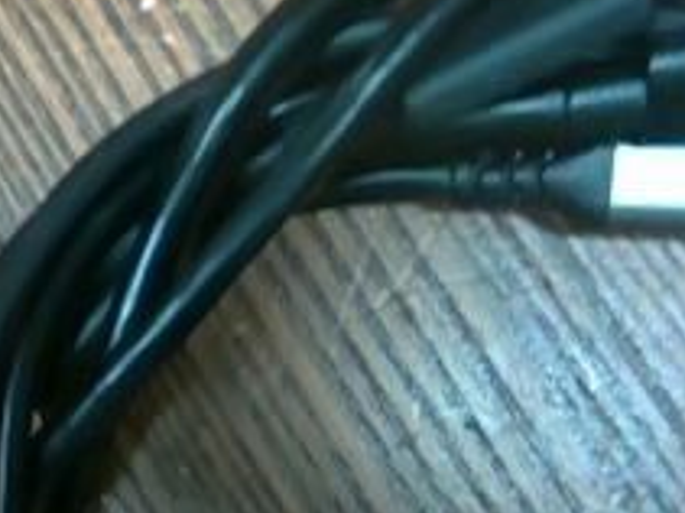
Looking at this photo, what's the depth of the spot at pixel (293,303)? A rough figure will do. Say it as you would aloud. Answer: thirteen centimetres
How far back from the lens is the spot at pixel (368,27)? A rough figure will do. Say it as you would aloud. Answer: eleven centimetres
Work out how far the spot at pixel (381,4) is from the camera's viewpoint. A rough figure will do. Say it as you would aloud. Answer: twelve centimetres
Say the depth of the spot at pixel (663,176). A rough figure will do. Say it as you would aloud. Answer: twelve centimetres
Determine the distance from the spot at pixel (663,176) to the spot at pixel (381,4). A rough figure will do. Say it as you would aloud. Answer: three centimetres
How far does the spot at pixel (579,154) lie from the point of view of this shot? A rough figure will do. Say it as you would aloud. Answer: twelve centimetres
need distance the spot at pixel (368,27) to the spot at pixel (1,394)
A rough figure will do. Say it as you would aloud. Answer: five centimetres
